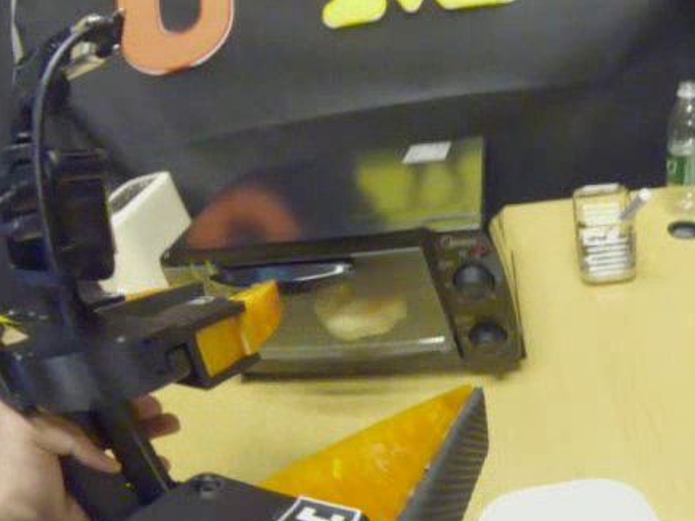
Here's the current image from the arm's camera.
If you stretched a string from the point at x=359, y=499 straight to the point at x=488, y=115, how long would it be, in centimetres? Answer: 83.9 cm.
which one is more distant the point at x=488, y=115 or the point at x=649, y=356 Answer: The point at x=488, y=115.
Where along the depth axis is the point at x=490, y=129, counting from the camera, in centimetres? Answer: 84.1 cm.
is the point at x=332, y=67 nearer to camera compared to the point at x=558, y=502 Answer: No.
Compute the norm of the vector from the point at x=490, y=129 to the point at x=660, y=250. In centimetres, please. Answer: 40.4 cm.
